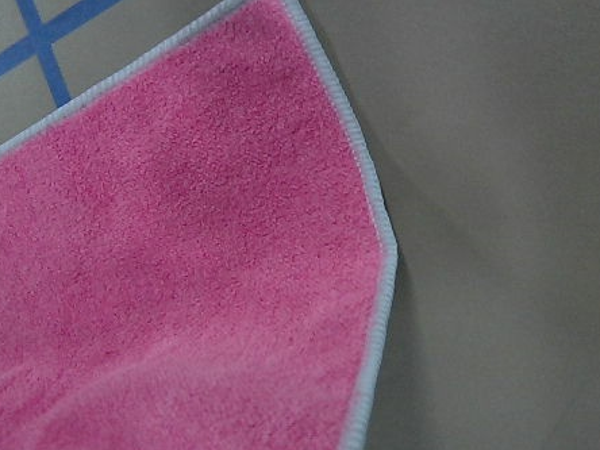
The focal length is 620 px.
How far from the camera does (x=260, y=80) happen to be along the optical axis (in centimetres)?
25.1

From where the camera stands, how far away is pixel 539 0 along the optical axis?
0.679ft

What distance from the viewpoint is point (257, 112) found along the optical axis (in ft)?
0.834

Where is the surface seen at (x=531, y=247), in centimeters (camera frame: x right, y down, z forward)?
(8.3, 0.8, 22.5)

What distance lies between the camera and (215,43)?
10.05 inches

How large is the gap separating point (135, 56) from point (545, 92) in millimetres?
172

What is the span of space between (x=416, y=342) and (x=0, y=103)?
23.5cm

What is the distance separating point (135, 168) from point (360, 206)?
0.107 metres

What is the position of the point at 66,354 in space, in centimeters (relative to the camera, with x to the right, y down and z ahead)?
(-11.9, 6.6, 32.0)

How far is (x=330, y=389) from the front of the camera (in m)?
0.178

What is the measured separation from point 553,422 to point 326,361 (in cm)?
10.3

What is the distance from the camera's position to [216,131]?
0.863 feet

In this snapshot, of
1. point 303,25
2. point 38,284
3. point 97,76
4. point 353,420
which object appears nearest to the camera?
point 353,420

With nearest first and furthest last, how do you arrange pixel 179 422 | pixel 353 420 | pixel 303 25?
1. pixel 353 420
2. pixel 179 422
3. pixel 303 25

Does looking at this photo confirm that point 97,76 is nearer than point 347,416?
No

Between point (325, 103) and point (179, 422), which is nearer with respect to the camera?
point (179, 422)

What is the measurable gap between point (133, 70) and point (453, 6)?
0.142m

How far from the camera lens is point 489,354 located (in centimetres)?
24.0

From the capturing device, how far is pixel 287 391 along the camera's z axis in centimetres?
18.5

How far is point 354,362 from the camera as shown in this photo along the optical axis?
186 millimetres

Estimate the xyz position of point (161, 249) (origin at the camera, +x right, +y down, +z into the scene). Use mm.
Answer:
(-63, 11, 286)

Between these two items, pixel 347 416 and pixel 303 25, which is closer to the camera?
pixel 347 416

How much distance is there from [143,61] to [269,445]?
175mm
